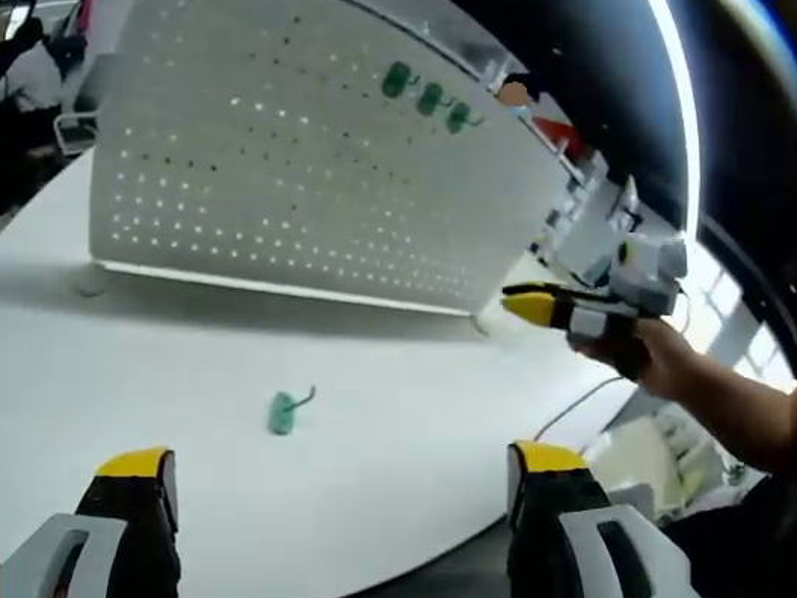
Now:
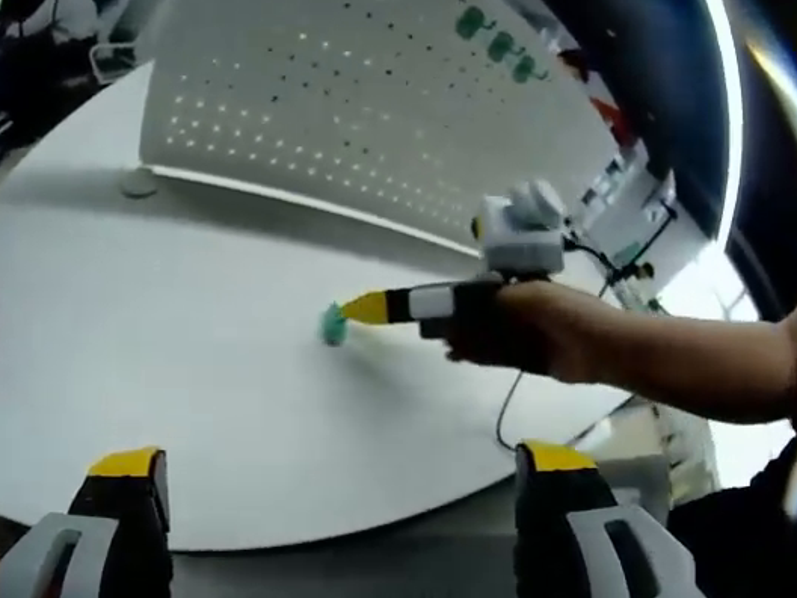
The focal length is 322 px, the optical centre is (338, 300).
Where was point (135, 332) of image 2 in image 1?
[95, 433]
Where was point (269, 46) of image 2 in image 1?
[195, 136]
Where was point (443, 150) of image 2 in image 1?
[382, 216]
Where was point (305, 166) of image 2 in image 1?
[247, 252]
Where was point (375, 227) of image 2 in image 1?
[324, 301]
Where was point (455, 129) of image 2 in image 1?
[392, 193]
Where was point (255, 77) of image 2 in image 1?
[186, 169]
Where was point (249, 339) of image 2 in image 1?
[200, 434]
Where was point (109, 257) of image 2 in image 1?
[67, 359]
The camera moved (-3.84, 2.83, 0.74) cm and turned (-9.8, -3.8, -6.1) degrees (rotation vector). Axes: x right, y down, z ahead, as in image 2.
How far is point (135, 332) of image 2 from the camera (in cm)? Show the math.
In image 1: (95, 433)
Lens distortion: too large to triangulate
Depth by eye ~ 21.3 cm
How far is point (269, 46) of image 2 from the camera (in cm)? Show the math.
In image 1: (195, 136)
Lens distortion: too large to triangulate
Depth by eye ~ 24.4 cm
